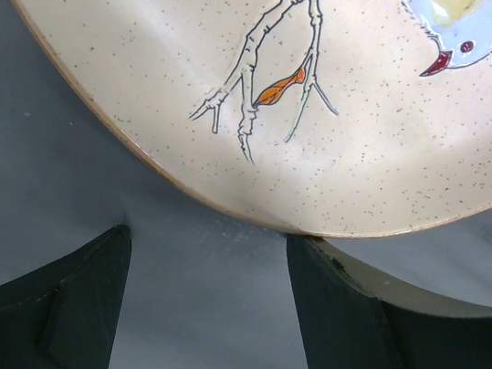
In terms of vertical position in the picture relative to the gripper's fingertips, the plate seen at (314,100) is further up.
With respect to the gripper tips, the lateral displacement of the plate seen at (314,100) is 1.3 inches to the right.
